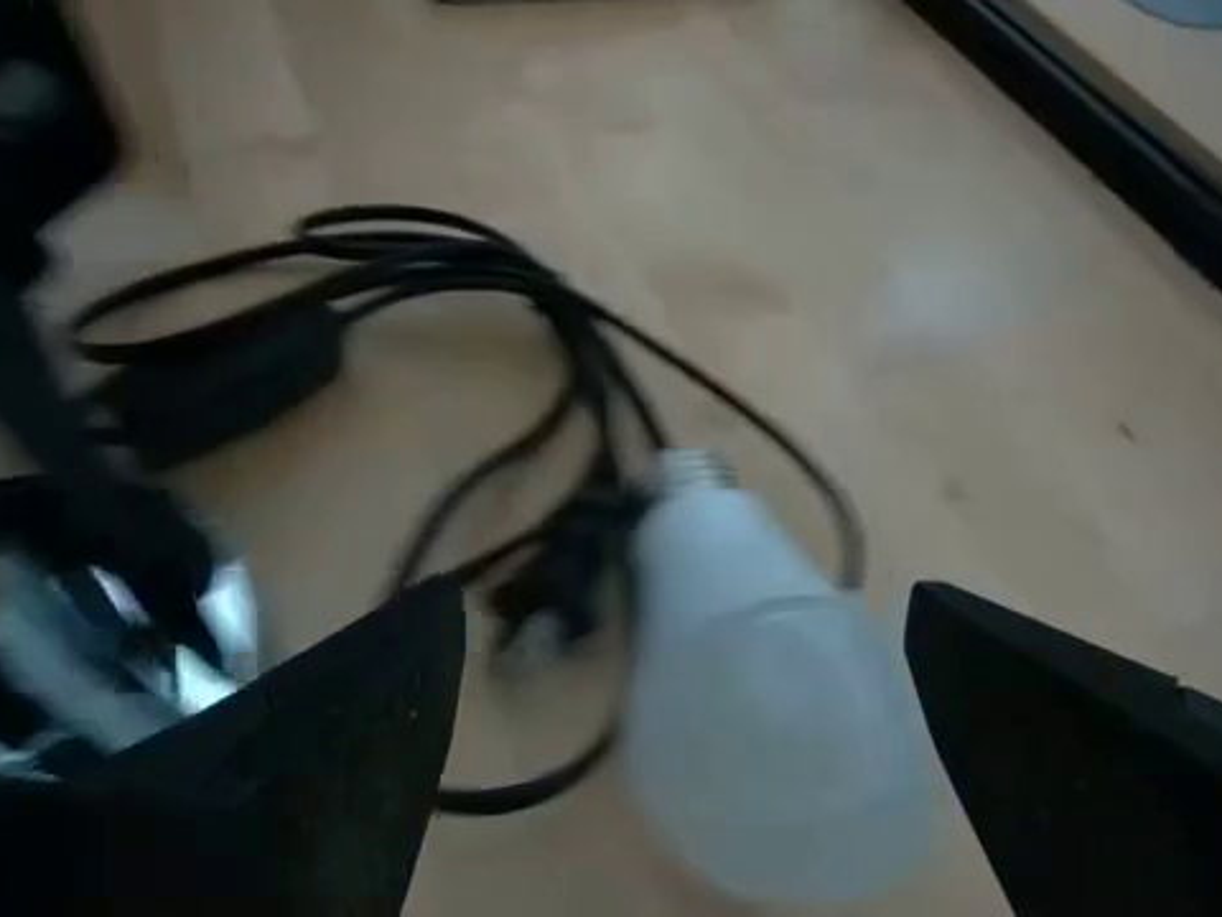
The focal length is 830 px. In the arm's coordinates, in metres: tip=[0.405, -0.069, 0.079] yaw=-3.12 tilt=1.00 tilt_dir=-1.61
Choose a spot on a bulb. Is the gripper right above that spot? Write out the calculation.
Bulb: at (775, 767)
Spot straight below the gripper: (631, 748)
Offset right in the image ~ 0.024 m
Offset up in the image ~ -0.006 m
Image right, in the arm's axes = (cos(yaw), sin(yaw)) = (cos(-3.12), sin(-3.12)) = (-1.000, -0.022)
Image up, in the arm's axes = (-sin(yaw), cos(yaw)) = (0.022, -1.000)
Move = offset right * image right + offset up * image up = 0.024 * (-1.000, -0.022) + (-0.006) * (0.022, -1.000) = (-0.024, 0.005) m
Target = tip + move = (0.405, -0.069) + (-0.024, 0.005) = (0.381, -0.064) m
Length of the move = sqrt((-0.024)**2 + 0.005**2) = 0.025 m
Lined up (within 0.02 m)? 0.025 >= 0.02, so no
